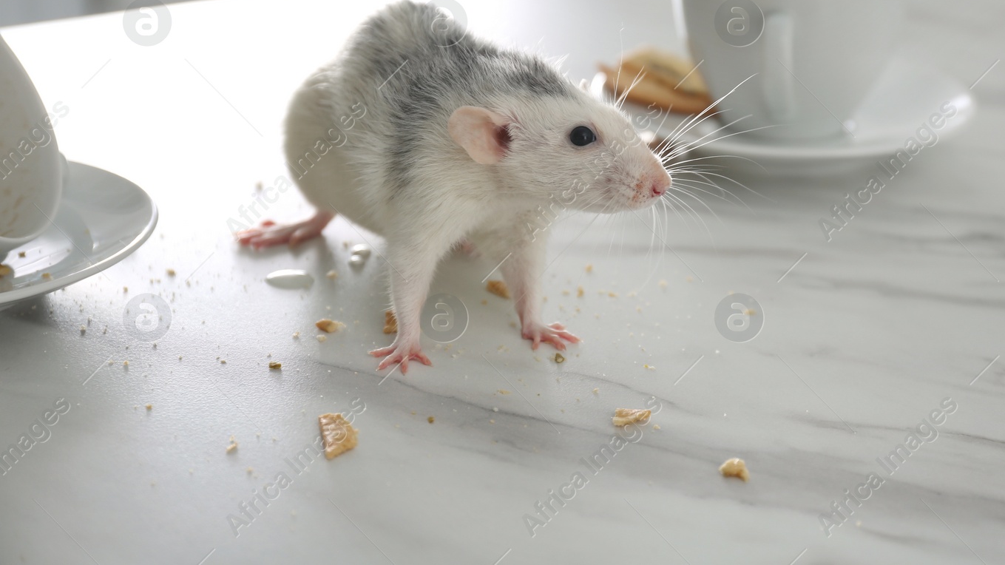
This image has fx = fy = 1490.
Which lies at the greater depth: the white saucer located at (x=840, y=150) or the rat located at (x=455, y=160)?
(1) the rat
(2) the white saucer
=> (2) the white saucer
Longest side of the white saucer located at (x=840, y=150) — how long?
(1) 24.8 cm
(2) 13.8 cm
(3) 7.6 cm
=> (2) 13.8 cm
